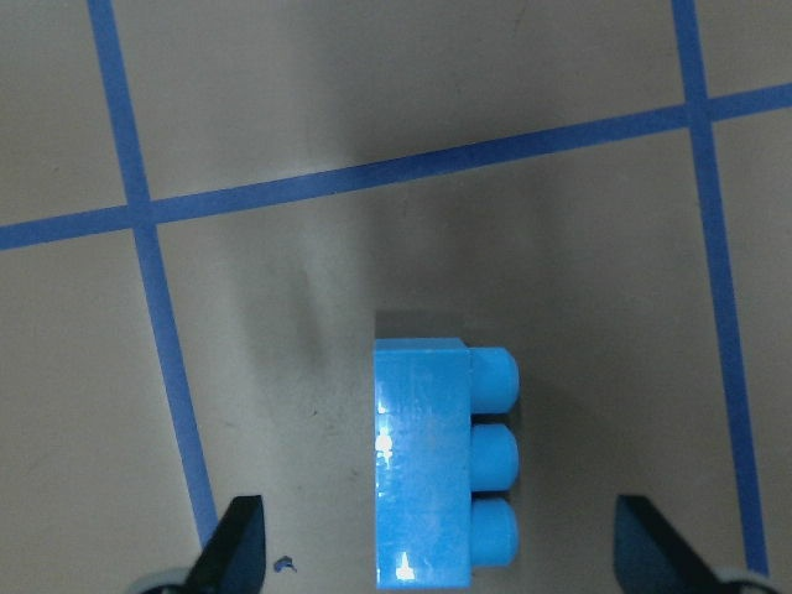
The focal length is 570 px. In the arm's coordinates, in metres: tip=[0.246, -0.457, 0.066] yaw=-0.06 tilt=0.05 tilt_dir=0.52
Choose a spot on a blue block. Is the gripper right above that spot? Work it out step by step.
Blue block: pixel (427, 475)
Where the gripper would land: (431, 456)
Error right in the picture ≈ -0.002 m
Error up in the picture ≈ -0.007 m
Picture right, in the arm's axes = (cos(yaw), sin(yaw)) = (cos(-0.06), sin(-0.06)) = (0.998, -0.060)
Picture up, in the arm's axes = (-sin(yaw), cos(yaw)) = (0.060, 0.998)
Move = error right × picture right + error up × picture up = -0.002 × (0.998, -0.060) + (-0.007) × (0.060, 0.998) = (-0.002, -0.007) m
Goal = tip + move = (0.246, -0.457) + (-0.002, -0.007) = (0.244, -0.464) m
Distance to move = √((-0.002)² + (-0.007)²) = 0.007 m
Lined up (within 0.02 m)? 0.007 < 0.02, so yes
